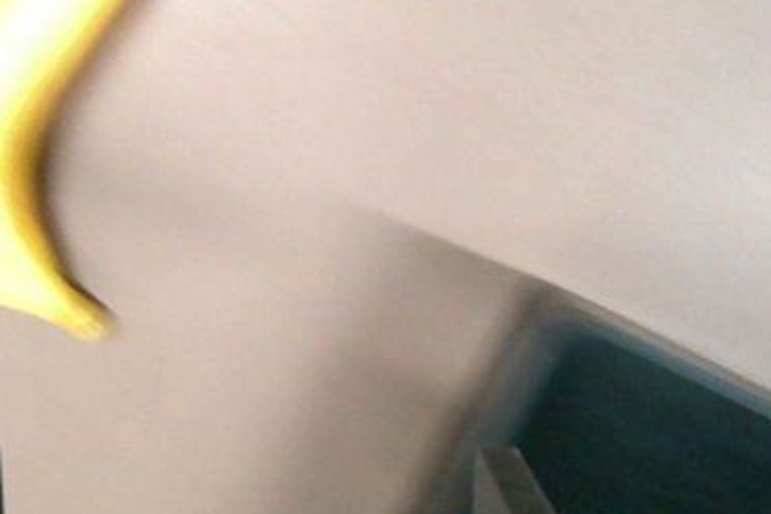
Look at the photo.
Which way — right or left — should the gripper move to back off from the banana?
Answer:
right
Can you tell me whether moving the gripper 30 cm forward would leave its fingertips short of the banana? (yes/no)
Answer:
no
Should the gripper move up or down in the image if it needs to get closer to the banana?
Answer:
up
